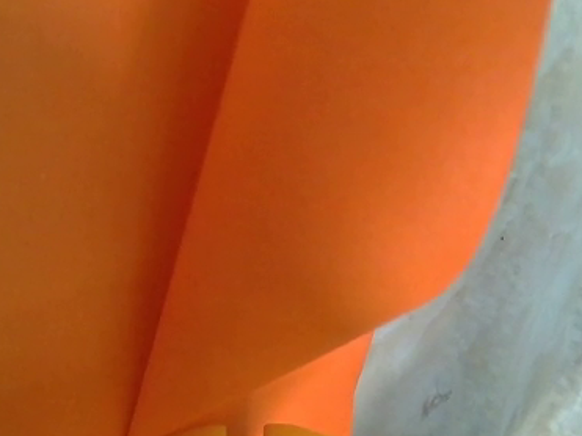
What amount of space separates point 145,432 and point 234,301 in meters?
0.021

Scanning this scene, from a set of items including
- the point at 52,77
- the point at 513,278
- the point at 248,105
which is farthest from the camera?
the point at 513,278

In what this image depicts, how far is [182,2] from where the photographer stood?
6.7cm

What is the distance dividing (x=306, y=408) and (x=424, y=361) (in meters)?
0.047

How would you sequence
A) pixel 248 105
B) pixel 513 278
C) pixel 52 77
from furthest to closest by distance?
pixel 513 278
pixel 248 105
pixel 52 77

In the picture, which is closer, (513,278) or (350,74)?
(350,74)

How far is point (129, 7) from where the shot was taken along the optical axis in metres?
0.062

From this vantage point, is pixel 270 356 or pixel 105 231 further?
pixel 270 356

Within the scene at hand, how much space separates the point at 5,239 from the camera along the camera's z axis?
59mm

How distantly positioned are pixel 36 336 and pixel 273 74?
0.139ft

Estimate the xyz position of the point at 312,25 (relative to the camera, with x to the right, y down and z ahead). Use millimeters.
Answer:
(3, -24, 79)

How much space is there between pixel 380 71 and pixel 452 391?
10.5 centimetres

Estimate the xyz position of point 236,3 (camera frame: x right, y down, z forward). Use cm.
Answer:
(-0.7, -2.6, 7.4)

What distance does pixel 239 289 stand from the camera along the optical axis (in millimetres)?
84

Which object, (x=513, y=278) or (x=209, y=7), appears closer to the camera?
(x=209, y=7)

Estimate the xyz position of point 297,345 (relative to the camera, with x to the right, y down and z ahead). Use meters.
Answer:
(0.001, 0.019, 0.092)

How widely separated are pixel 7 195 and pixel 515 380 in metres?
0.184

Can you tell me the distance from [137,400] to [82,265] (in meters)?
0.023

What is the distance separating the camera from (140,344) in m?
0.077

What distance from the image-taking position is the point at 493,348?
0.176 meters

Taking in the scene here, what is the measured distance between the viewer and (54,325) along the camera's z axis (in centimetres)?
6.6

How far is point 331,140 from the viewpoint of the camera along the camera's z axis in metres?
0.085

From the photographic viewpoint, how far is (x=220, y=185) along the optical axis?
0.261 feet
